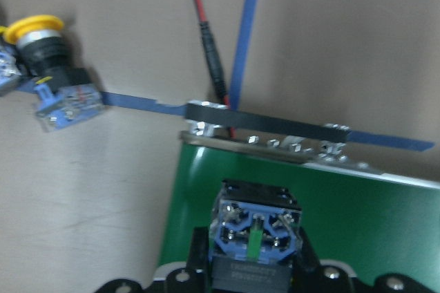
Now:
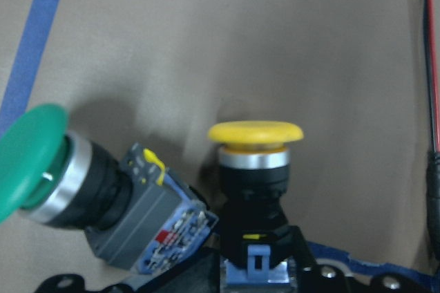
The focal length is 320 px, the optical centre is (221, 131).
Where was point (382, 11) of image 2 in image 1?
out of view
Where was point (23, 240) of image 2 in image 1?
out of view
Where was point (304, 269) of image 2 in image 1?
on the gripper
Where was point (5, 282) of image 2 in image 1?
out of view
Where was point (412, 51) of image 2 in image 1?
out of view
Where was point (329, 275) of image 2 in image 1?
on the gripper
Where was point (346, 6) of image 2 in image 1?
out of view
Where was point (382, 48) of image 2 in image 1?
out of view
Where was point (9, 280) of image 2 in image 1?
out of view
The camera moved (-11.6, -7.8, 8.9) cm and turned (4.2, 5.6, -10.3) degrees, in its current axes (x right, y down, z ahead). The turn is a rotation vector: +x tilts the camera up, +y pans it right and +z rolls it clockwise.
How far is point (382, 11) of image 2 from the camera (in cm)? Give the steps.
In image 1: out of view, so can't triangulate
Depth ≈ 16.4 cm
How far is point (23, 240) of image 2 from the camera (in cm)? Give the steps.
In image 1: out of view, so can't triangulate
Depth ≈ 14.3 cm
